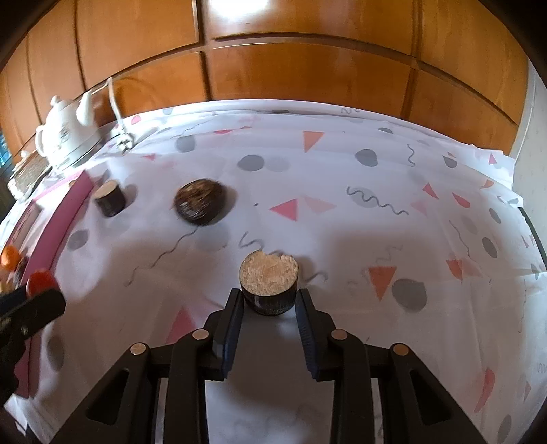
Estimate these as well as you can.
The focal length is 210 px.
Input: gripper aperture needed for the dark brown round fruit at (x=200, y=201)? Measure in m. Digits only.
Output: 0.042
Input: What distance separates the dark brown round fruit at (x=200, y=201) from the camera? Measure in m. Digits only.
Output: 0.159
